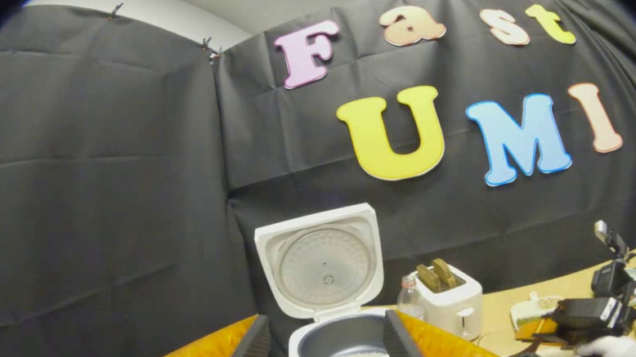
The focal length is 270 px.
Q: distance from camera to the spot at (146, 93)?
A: I'd estimate 80.7 cm.
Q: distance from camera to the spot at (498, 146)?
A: Estimated at 69.9 cm.
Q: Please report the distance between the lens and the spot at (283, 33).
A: Close to 108.0 cm.
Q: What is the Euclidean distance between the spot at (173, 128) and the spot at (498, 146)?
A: The distance is about 117.0 cm.
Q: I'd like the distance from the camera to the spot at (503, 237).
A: Depth: 68.4 cm.
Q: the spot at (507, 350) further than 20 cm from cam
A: Yep
